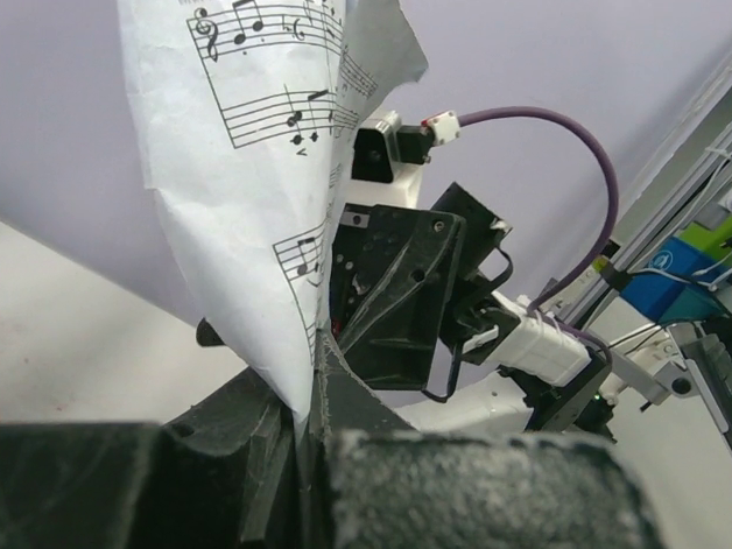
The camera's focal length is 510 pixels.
Operator: Camera distance of point (55, 398)?
Robot: 0.515 m
Operator: How do point (715, 456) and point (205, 254) compare, which is closer to the camera?
Robot: point (205, 254)
Operator: Which one is closer to the lens, point (560, 236) or point (284, 198), in this image?
Robot: point (284, 198)
Operator: What is the depth value of point (280, 297)?
Robot: 0.087 m
Operator: What's the camera depth reading for point (272, 402)?
Robot: 0.088 m
